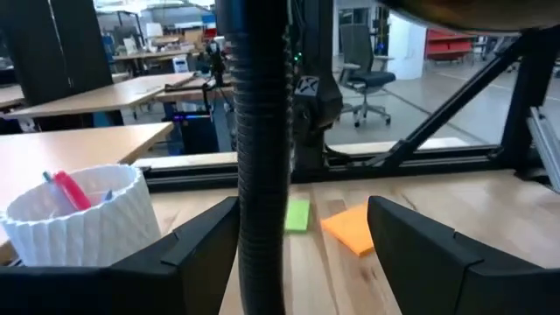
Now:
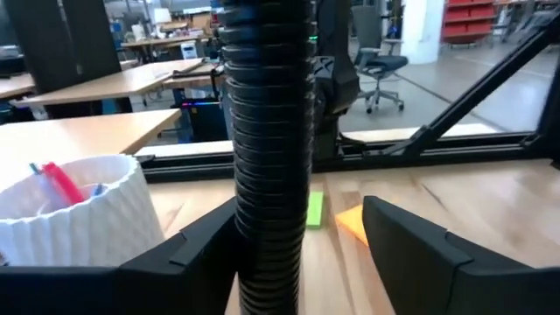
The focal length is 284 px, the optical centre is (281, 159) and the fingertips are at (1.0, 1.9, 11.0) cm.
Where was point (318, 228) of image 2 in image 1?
[305, 233]
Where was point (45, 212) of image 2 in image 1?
[60, 215]
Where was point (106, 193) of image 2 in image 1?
[115, 199]
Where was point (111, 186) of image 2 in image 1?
[118, 193]
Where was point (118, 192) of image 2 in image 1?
[125, 197]
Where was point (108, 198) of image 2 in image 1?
[117, 203]
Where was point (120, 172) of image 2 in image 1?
[126, 180]
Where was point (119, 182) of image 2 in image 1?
[125, 189]
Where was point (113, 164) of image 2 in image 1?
[118, 173]
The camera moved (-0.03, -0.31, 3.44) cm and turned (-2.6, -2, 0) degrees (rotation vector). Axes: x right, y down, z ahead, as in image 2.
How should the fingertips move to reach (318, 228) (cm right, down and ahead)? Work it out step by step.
In image 1: (305, 233)
Lens distortion: small
Without the rotation = (305, 233) rotated by (2.6, 2, 0) degrees = (315, 220)
Disparity in y = 220 - 228 = -8 px, too small to triangulate
Depth ≈ 34.4 cm
Right of the camera = (x - centre x) * depth / focal length = (318 - 281) * 34.4 / 284 = 4.5 cm
Down from the camera = (y - centre y) * depth / focal length = (228 - 159) * 34.4 / 284 = 8.4 cm
Offset = (right, down, depth) - fingertips = (4.5, 8.4, 34.4) - (1.0, 1.9, 11.0) = (3.5, 6.5, 23.4) cm
Between the fingers? no
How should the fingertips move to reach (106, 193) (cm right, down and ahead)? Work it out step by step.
In image 1: (115, 199)
Lens distortion: small
Without the rotation = (115, 199) rotated by (2.6, 2, 0) degrees = (129, 185)
Disparity in x = 129 - 106 = 23 px
Pixels from centre = 129 - 281 = -152 px
Depth = (focal length * move right - pixels from centre * move ahead) / disparity = (284 * (-0.03) - (-152) * 3.44) / 23 = (-8.52 - (-522.88)) / 23 = 514.36 / 23 = 22.4 cm
Right of the camera ≈ -14.0 cm
Down from the camera ≈ 2.7 cm
Offset = (right, down, depth) - fingertips = (-14.0, 2.7, 22.4) - (1.0, 1.9, 11.0) = (-15.0, 0.8, 11.4) cm
Between the fingers? no
